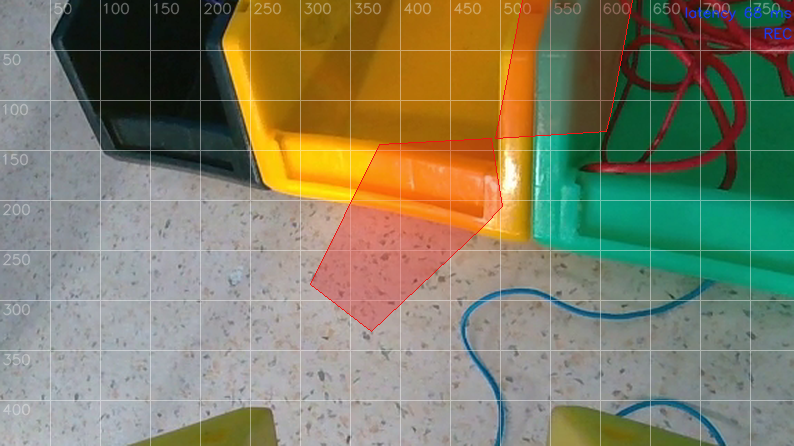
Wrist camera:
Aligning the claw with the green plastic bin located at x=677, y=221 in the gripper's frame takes 8 cm to the right and 1 cm up.
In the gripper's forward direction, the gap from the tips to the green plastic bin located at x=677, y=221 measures 7 cm.
